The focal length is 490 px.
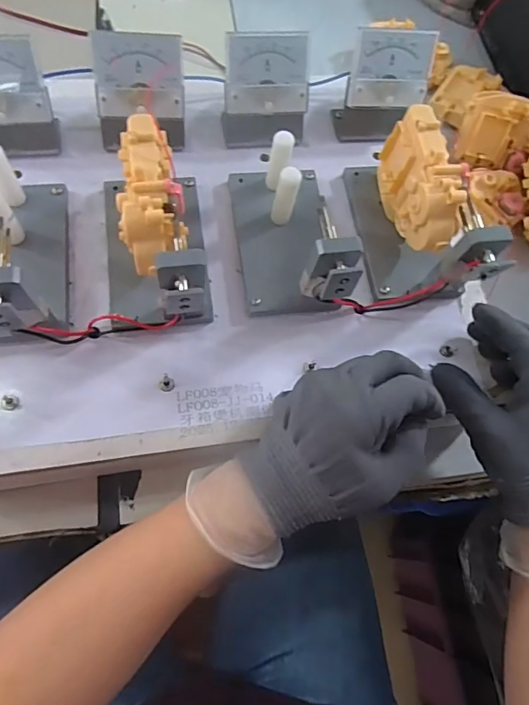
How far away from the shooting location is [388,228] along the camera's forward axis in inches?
14.85

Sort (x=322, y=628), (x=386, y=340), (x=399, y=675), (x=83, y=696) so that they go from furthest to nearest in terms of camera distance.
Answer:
(x=399, y=675), (x=322, y=628), (x=386, y=340), (x=83, y=696)

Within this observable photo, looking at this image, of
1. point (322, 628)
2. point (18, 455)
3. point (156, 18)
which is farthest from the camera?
point (156, 18)

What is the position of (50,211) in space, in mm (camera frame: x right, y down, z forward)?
(-156, -103, 348)

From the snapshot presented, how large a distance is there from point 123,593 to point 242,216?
0.26m

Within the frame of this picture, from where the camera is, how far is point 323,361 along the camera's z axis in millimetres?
341

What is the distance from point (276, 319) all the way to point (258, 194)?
0.10m

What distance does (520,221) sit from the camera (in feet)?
1.51

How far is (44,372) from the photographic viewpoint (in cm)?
31.5

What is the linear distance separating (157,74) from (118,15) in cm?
27.1

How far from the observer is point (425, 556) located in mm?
919

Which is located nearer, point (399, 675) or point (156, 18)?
point (156, 18)

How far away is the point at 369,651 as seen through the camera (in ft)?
1.62

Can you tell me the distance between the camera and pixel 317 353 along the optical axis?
1.127 ft

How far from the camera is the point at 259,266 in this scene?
0.35 meters

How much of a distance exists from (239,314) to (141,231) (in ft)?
0.32

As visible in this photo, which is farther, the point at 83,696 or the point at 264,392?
the point at 264,392

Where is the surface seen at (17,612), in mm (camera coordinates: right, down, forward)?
(-133, 139, 270)

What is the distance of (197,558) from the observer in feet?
0.88

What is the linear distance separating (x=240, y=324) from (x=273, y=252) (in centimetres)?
6.0

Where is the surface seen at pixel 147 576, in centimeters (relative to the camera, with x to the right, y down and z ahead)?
(-6.0, 11.5, 25.9)

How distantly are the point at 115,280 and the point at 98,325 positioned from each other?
0.03 metres

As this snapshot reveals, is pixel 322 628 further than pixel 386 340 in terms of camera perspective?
Yes
